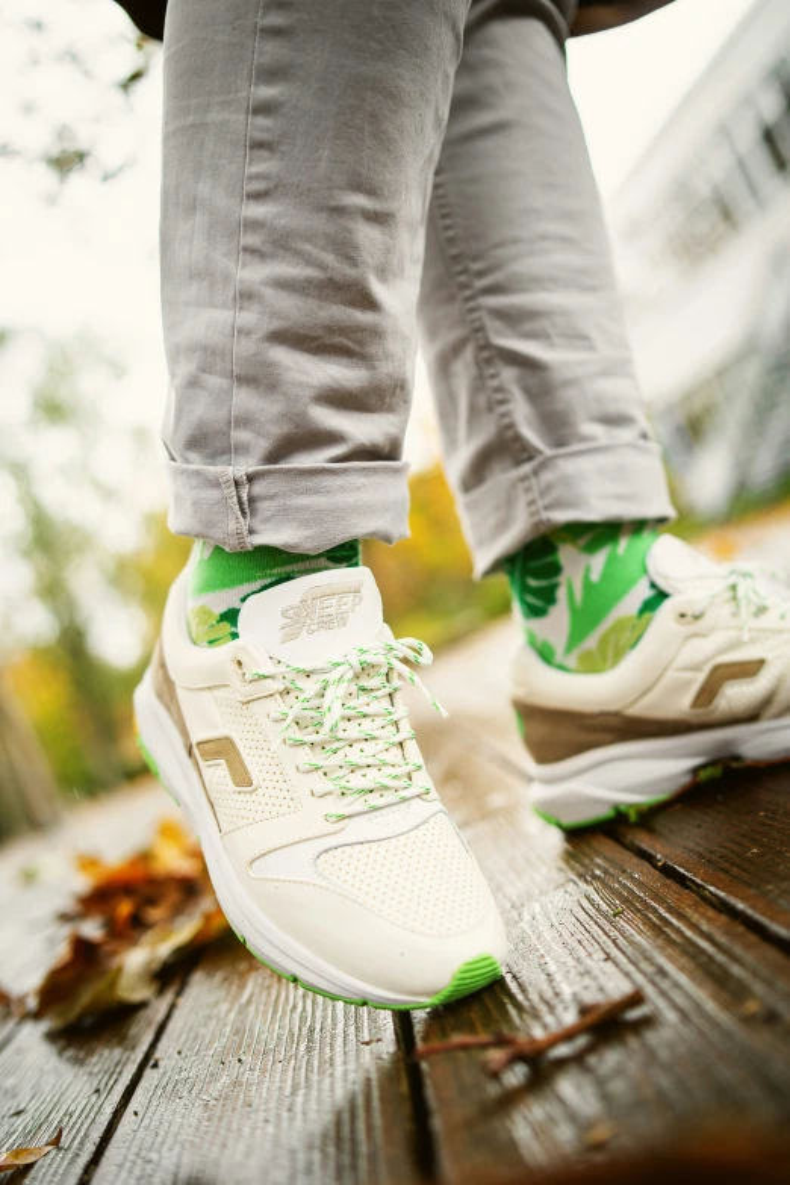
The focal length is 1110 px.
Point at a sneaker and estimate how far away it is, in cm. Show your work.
Position in the image: (320, 795)
Edges: (183, 580), (426, 1007)
Size in the image = sqrt((426 - 183)^2 + (1007 - 580)^2) = 491 px
True size ≈ 28.9 cm
Distance from the camera = focal length * true size / size in the image = 1110 * 28.9 / 491 = 65.3 cm
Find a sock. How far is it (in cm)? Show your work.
Position in the image: (244, 581)
Edges: (186, 607), (357, 539)
Size in the image = sqrt((357 - 186)^2 + (607 - 539)^2) = 184 px
True size ≈ 11.7 cm
Distance from the camera = focal length * true size / size in the image = 1110 * 11.7 / 184 = 70.6 cm
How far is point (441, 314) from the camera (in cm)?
86.9
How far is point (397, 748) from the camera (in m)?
0.669
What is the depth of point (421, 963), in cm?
58.0
